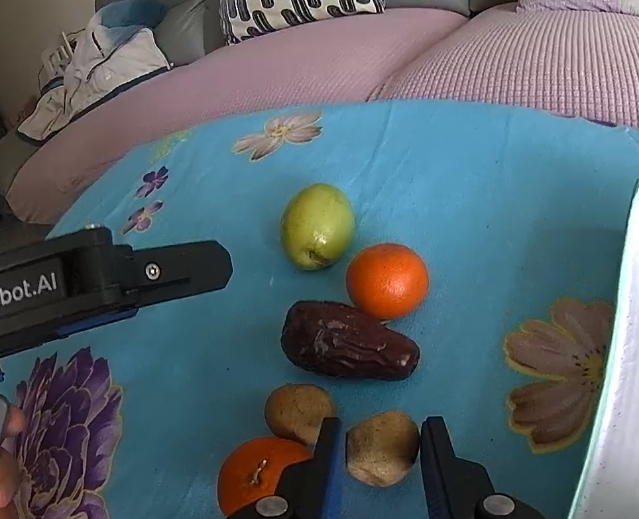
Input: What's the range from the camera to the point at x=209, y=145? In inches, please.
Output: 15.4 inches from the camera.
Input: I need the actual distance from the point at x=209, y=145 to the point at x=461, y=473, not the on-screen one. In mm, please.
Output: Estimated: 382 millimeters.
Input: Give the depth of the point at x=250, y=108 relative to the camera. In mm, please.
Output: 498 millimeters or so.
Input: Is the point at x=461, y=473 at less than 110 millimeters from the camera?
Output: Yep
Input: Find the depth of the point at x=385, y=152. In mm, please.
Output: The depth is 274 millimeters.
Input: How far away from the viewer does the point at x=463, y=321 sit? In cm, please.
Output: Somewhere near 16.3 centimeters.
